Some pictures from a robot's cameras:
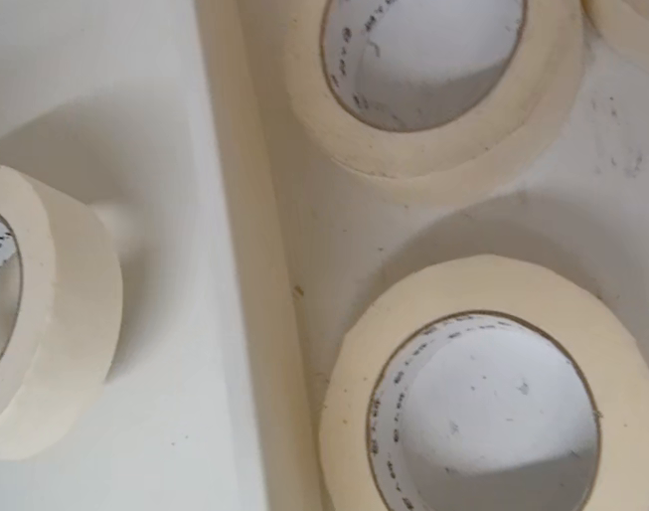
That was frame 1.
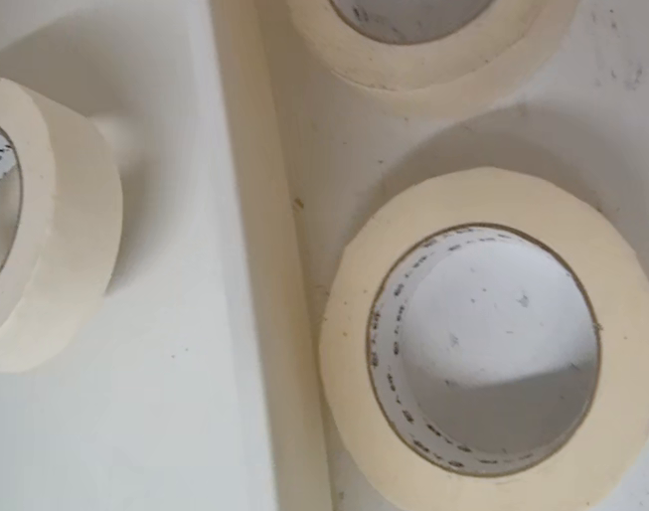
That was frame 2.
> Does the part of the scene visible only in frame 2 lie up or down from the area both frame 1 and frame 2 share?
down
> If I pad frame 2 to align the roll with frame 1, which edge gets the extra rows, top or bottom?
top
